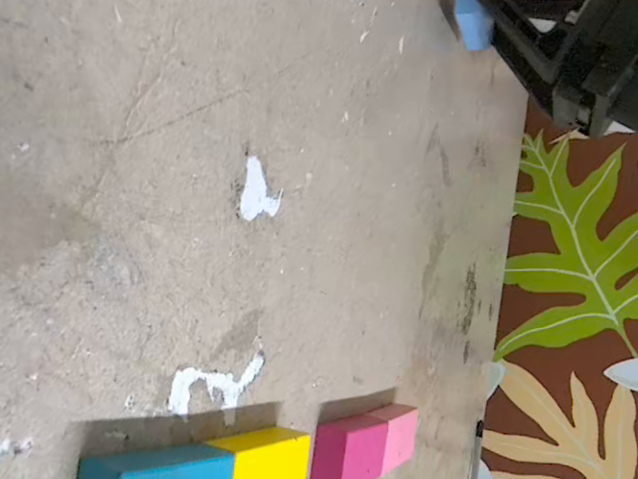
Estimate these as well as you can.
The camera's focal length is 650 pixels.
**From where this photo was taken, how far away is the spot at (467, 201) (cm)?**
About 54.4 centimetres

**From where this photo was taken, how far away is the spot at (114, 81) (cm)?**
About 16.2 centimetres

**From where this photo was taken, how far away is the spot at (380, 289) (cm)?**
About 36.9 centimetres

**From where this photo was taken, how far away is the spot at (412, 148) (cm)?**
About 40.2 centimetres

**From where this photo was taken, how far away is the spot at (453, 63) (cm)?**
About 46.9 centimetres

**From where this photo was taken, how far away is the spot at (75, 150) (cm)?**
About 15.0 centimetres

